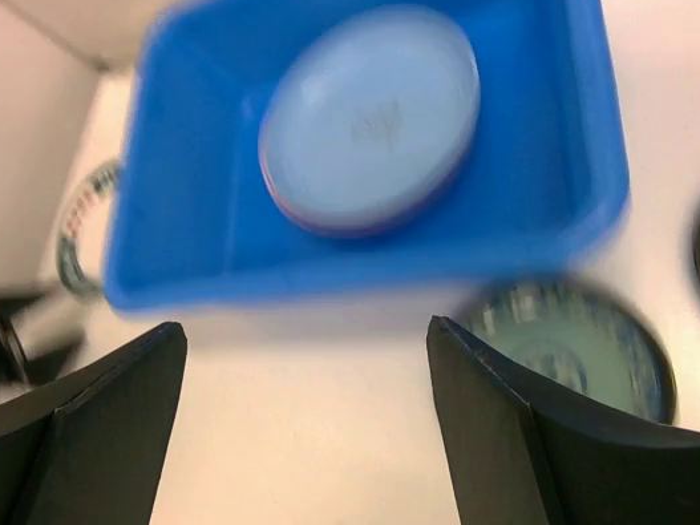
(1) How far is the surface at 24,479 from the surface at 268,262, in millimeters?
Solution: Approximately 439mm
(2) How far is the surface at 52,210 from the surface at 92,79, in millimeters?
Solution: Approximately 227mm
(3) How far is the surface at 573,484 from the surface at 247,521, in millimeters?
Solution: Approximately 435mm
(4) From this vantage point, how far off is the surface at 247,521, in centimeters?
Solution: Approximately 43.7cm
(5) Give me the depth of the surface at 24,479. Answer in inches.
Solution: Approximately 2.7in
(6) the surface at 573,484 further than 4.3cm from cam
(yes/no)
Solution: Yes
